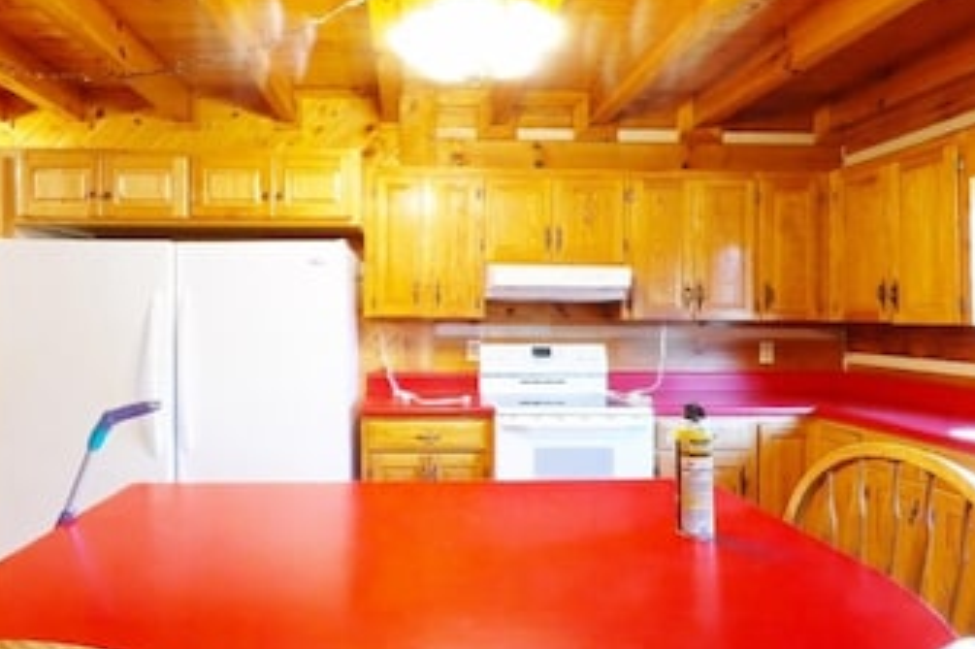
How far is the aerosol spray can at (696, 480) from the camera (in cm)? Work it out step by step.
Edge pixels: (692, 402), (696, 539)
True size ≈ 23.8 cm
Apparent size = √((696 - 692)² + (539 - 402)²) = 137 px
Focal length ≈ 800 px
Distance = focal length × true size / apparent size = 800 × 23.8 / 137 = 139.0 cm
